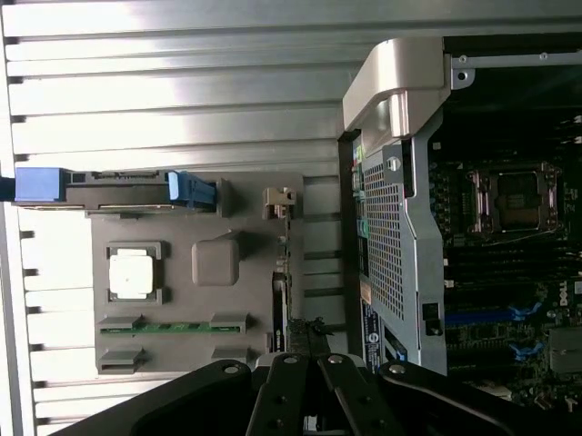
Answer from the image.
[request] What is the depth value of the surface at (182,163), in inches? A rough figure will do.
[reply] ~15 in
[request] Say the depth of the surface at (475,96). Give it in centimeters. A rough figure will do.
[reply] ~31 cm
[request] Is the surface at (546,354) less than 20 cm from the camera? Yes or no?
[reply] no
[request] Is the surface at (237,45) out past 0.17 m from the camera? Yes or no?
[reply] yes
